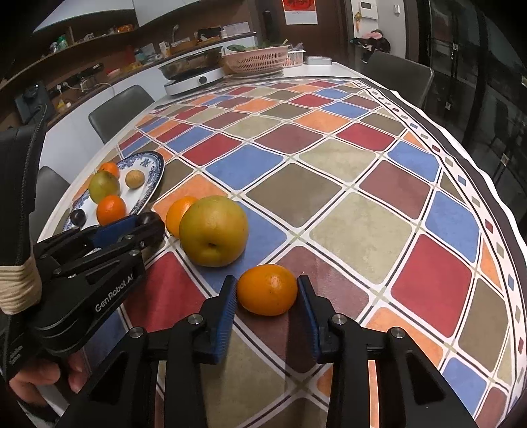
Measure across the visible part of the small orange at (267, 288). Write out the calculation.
Actual size ≈ 3.1 cm
Edges: (267, 263), (267, 316)
Size in pixels = 316 - 263 = 53 px
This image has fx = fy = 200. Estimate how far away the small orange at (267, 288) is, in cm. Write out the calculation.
Depth = focal length * actual size / size in pixels = 200 * 3.1 / 53 = 11.7 cm
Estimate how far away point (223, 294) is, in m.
0.099
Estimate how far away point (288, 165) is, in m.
0.210
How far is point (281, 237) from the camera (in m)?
0.155
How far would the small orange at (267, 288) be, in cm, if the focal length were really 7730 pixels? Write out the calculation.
Depth = focal length * actual size / size in pixels = 7730 * 3.1 / 53 = 452.1 cm
